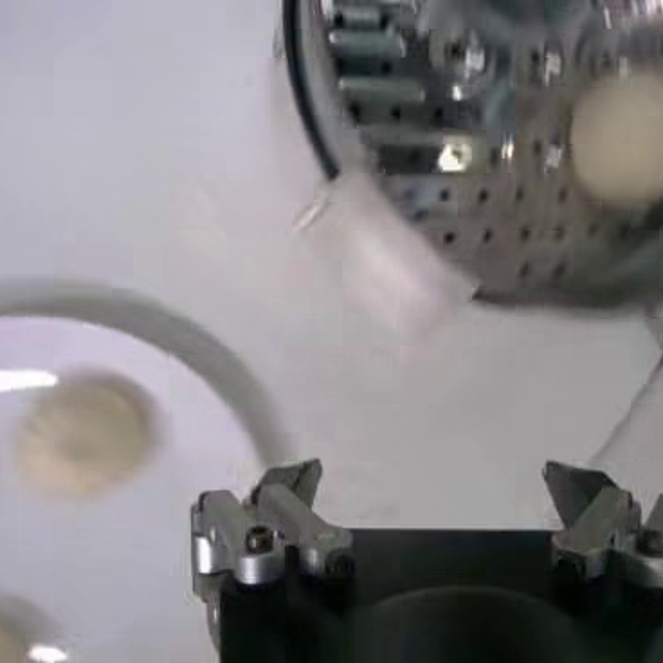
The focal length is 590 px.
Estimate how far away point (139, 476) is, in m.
0.430
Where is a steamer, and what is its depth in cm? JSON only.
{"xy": [544, 200], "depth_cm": 35.5}
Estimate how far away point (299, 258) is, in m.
0.459
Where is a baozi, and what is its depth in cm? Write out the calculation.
Location: (629, 130)
Edges: (631, 71), (631, 208)
Size in pixels = 208 − 71 = 137 px
Real size ≈ 7.7 cm
Depth = focal length × real size ÷ size in pixels = 590 × 7.7 ÷ 137 = 33.2 cm
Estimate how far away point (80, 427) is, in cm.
41.3
